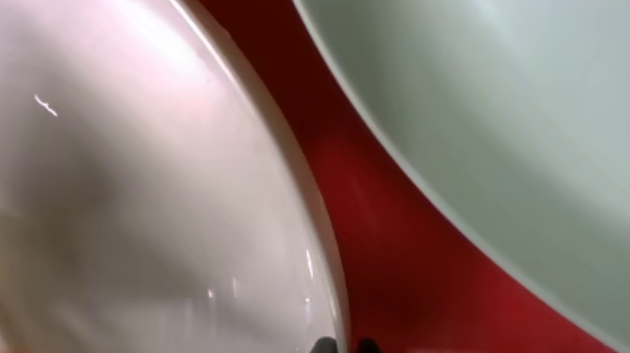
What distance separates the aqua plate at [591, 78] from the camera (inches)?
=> 2.8
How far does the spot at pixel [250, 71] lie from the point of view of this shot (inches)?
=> 3.8
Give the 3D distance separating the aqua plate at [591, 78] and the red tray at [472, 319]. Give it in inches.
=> 2.0
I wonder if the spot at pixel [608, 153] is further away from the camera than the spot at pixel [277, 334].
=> No
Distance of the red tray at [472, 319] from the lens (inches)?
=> 3.8
